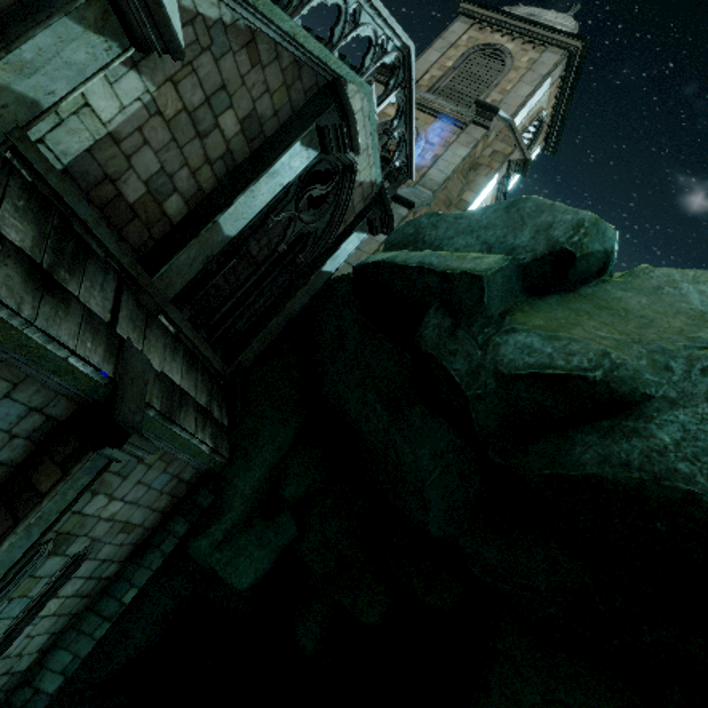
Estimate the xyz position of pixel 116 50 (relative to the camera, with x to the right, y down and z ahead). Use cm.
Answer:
(-231, -298, 495)

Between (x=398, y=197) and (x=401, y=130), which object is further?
(x=398, y=197)

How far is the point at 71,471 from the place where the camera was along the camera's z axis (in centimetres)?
606

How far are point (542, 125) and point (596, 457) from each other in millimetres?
19559

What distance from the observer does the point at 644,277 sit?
23.7 ft

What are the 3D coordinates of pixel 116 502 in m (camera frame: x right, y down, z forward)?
(-3.64, 2.25, 8.18)

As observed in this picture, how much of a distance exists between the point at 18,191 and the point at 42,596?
6.28 m

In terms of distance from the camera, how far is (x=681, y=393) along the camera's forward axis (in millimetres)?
5713

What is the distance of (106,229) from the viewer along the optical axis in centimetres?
598

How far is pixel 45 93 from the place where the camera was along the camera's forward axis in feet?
15.4

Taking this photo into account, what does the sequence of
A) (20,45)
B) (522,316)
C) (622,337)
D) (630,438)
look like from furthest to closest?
(522,316) → (622,337) → (630,438) → (20,45)

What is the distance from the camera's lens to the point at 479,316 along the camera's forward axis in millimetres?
7123

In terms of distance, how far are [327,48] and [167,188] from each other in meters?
3.37

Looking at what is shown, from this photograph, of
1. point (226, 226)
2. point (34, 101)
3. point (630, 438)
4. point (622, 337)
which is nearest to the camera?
point (34, 101)

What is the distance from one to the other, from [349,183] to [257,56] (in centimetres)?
369

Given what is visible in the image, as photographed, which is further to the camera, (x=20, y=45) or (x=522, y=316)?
(x=522, y=316)

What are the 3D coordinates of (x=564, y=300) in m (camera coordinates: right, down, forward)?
(3.05, -0.79, 7.24)

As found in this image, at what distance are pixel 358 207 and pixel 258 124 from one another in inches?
147

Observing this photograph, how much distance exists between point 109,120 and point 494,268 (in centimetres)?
510

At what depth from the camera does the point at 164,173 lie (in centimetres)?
674

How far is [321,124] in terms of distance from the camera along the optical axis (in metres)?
7.88

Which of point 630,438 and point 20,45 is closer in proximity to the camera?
point 20,45

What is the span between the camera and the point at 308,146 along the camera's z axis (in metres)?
8.11
